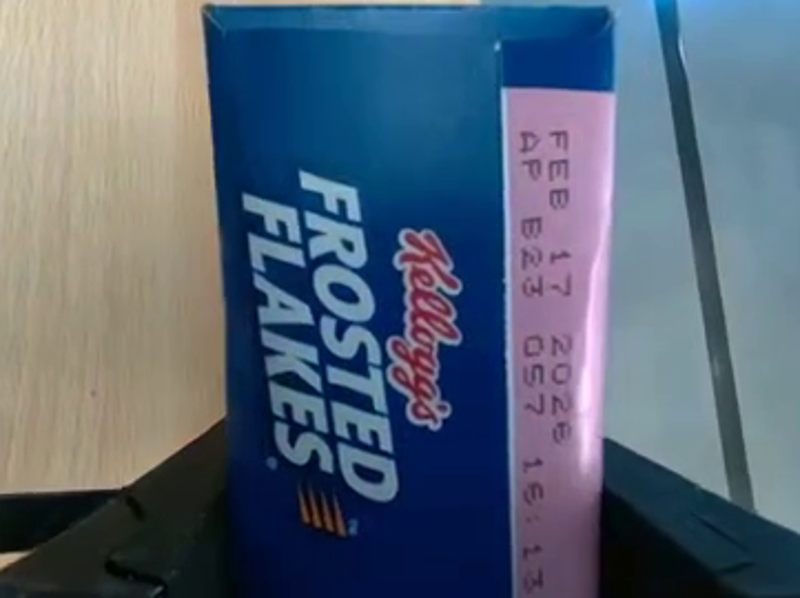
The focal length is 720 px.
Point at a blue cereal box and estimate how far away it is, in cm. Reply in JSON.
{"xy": [413, 118], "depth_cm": 6.8}
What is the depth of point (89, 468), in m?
0.174
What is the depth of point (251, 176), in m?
0.070
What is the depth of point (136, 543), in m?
0.065
